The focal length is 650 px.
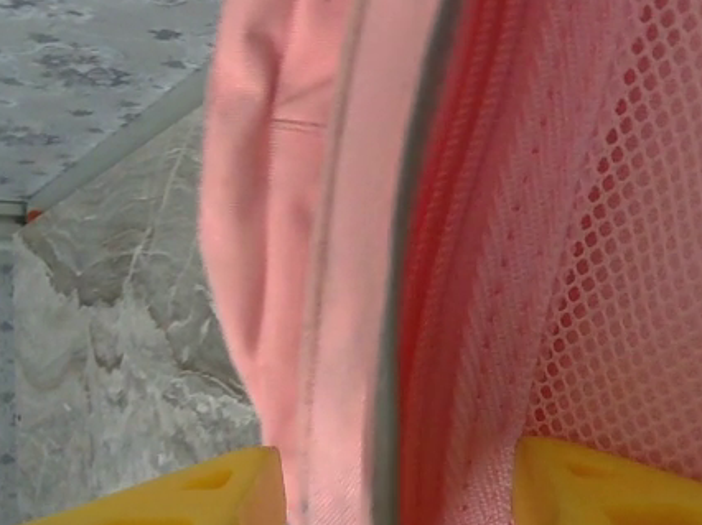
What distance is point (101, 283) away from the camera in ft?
1.330

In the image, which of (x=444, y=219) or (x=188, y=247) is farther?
(x=188, y=247)

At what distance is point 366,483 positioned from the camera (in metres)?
0.089

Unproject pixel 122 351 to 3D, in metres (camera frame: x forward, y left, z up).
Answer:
(0.379, 0.130, -0.051)

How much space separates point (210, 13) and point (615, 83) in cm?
25.8

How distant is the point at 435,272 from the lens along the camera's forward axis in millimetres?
89

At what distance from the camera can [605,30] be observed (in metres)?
0.074

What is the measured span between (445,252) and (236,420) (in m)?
0.219

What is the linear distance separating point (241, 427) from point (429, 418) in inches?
8.09

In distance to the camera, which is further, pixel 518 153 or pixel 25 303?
pixel 25 303

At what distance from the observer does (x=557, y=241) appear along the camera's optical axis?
3.23 inches

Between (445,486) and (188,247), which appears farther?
(188,247)

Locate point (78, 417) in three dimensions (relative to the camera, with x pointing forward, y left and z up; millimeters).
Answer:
(431, 176, -100)

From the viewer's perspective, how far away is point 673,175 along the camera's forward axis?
73mm

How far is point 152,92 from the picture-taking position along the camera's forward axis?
37.3 cm

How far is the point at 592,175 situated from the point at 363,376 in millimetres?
40

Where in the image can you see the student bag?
[340,162]

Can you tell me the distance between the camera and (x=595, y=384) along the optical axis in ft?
0.267
